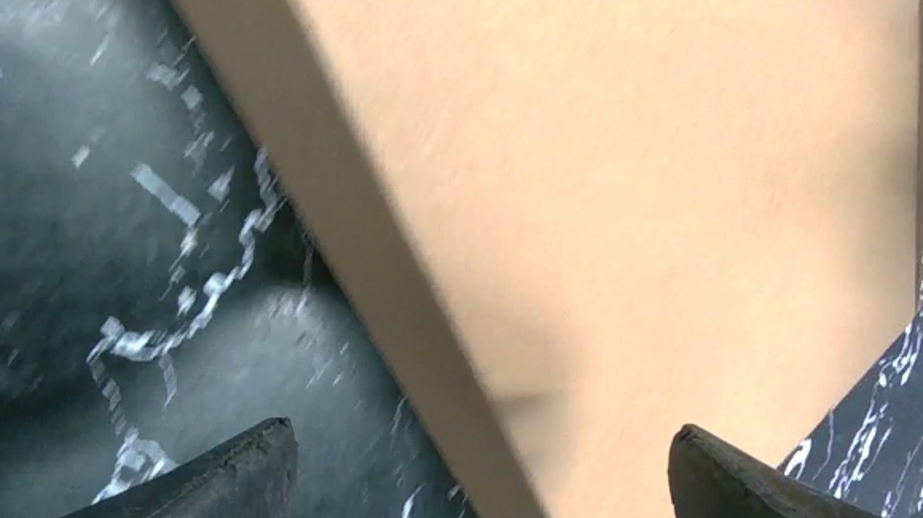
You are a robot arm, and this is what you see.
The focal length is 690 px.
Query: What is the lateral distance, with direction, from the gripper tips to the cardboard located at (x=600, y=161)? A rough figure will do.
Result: Right: 1 inch
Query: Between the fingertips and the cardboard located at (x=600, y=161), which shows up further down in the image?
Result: The fingertips
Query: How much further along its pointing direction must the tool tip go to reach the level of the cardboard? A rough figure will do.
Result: 2 inches
